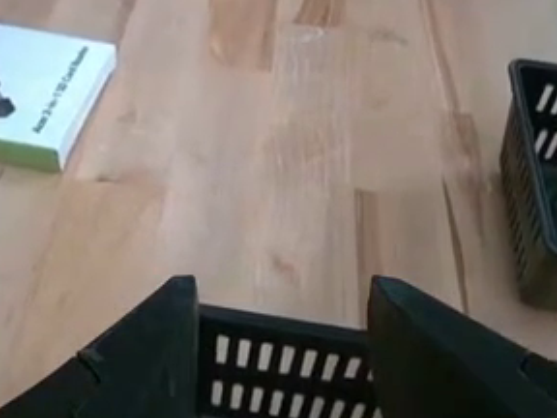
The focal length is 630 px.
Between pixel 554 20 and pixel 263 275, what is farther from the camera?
pixel 554 20

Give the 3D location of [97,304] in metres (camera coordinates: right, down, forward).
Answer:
(-0.072, 0.038, 0.250)

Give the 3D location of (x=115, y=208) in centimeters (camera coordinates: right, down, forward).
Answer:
(-7.4, -0.1, 28.2)

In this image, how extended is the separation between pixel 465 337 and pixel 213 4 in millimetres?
346

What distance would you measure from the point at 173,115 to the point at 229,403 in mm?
162

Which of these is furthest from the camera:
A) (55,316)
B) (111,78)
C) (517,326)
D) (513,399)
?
(111,78)

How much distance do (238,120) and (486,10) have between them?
7.75 inches

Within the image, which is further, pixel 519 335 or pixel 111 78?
pixel 111 78

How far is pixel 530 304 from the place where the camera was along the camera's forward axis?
0.269 meters

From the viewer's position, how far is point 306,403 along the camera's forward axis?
0.698 feet

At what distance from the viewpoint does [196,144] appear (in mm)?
313

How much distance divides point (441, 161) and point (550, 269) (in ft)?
0.317

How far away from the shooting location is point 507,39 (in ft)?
1.308

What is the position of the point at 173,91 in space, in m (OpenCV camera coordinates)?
(-0.056, -0.062, 0.336)

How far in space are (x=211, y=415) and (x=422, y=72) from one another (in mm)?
235

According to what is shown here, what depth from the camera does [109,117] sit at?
1.045 feet

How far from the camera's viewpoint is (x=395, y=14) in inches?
15.91

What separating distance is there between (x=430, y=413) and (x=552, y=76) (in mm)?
249

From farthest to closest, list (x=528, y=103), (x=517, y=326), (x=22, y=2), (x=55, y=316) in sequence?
1. (x=22, y=2)
2. (x=528, y=103)
3. (x=517, y=326)
4. (x=55, y=316)

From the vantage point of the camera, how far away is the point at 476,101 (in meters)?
0.358

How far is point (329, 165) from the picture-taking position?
31.3 centimetres

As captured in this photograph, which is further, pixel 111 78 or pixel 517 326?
pixel 111 78

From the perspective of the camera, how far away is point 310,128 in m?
0.329
